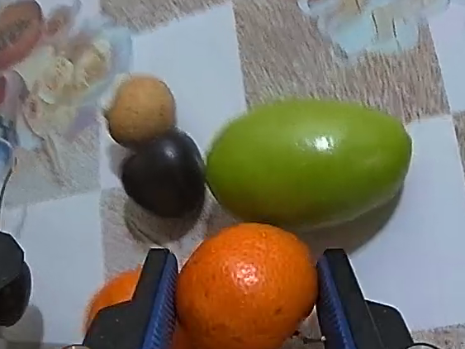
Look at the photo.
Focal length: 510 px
Q1. If the image is given a quarter turn counterclockwise, would the dark round fruit at (163, 175) end up below or above the orange at (245, 290)?
A1. Below

Q2. If the dark round fruit at (163, 175) drifted to the right in the image, would it gain clearance from the orange at (245, 290)?
A2. No

